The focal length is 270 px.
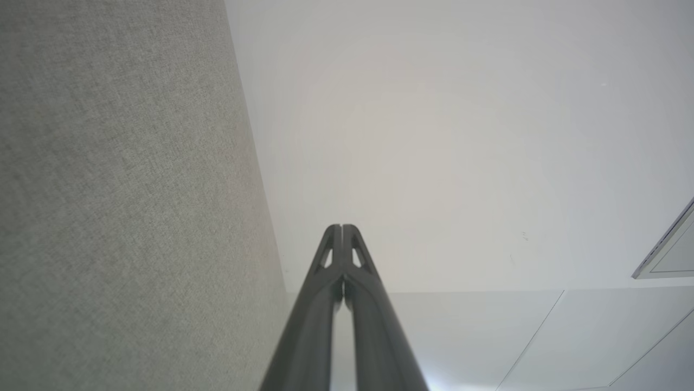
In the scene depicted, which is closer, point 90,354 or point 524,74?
point 90,354

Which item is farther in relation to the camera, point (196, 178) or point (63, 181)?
point (196, 178)

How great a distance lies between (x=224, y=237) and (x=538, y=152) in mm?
548

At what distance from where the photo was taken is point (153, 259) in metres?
0.176

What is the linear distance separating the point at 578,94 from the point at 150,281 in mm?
616

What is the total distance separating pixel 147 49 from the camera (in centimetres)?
17.3

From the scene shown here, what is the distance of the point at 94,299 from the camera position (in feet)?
0.445

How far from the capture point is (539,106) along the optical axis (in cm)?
45.1

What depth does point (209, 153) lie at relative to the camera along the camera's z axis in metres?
0.249

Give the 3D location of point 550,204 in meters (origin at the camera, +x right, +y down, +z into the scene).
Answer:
(0.429, 0.040, 0.544)

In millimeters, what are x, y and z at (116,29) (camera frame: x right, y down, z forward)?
(-132, -90, 148)

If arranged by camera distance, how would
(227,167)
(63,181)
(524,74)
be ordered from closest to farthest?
(63,181) → (227,167) → (524,74)

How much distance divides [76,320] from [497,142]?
0.585 meters

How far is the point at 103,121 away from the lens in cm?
14.1

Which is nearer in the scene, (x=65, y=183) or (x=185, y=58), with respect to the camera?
(x=65, y=183)

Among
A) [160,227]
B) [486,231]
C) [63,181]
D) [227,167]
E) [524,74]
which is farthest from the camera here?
[486,231]

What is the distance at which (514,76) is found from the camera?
1.434 feet

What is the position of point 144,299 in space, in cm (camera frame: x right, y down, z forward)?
(-13.0, 7.4, 16.9)

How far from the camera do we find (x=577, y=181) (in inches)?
20.31

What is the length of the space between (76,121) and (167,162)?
66mm

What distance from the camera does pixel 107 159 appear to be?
0.144 meters

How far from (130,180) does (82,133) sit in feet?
0.125

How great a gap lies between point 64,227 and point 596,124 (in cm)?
68.3
